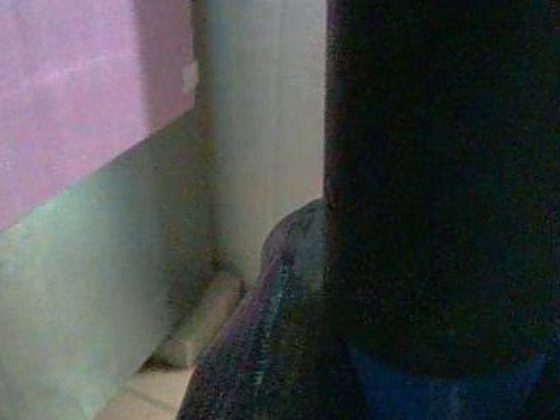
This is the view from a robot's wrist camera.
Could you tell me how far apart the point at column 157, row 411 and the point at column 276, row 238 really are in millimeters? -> 1050 millimetres
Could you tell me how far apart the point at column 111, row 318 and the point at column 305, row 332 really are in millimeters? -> 904 millimetres
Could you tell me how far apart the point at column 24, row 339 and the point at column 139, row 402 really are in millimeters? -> 341 millimetres
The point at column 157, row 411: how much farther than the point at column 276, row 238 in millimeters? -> 981 millimetres
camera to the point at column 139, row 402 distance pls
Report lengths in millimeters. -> 1071 millimetres
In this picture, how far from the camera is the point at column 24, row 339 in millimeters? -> 778 millimetres
